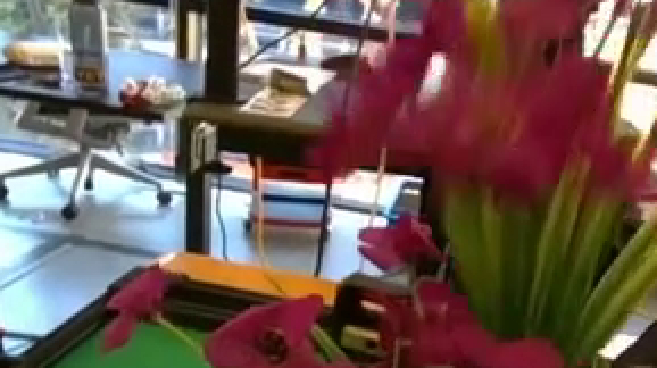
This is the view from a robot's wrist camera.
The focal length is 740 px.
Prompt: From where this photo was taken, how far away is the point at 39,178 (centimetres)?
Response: Seen from the camera, the point at 39,178 lies at a depth of 353 centimeters.

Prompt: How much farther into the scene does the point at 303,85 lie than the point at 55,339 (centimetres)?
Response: Compared with the point at 55,339, the point at 303,85 is farther from the lens by 52 centimeters.

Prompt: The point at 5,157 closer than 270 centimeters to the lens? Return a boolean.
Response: False

